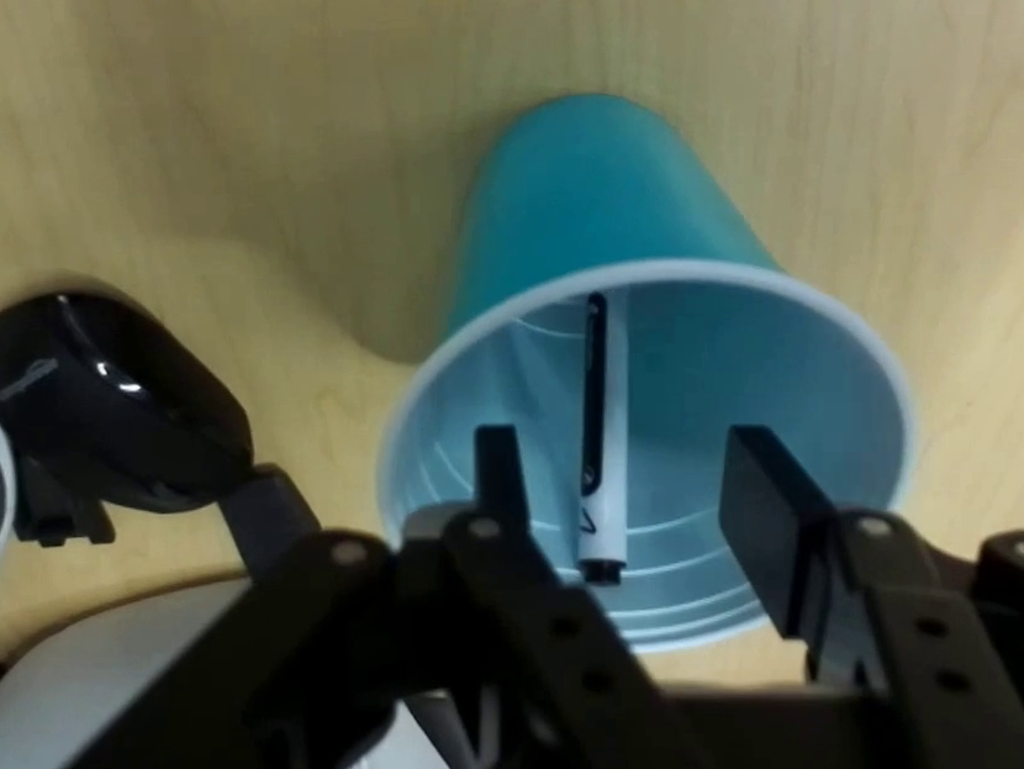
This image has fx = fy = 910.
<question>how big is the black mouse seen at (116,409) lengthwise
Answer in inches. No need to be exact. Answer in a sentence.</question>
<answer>The actual length of the black mouse seen at (116,409) is close to 3 inches.</answer>
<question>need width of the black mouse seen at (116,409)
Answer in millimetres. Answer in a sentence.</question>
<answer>The real-world width of the black mouse seen at (116,409) is close to 56 millimetres.</answer>
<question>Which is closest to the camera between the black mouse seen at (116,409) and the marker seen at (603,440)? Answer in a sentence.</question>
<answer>From the camera's viewpoint, the closer of the black mouse seen at (116,409) and the marker seen at (603,440) is the marker.</answer>
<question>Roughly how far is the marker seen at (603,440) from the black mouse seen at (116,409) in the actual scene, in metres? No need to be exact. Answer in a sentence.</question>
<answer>The black mouse seen at (116,409) lies at a distance from the marker seen at (603,440) of about 0.15 metres.</answer>
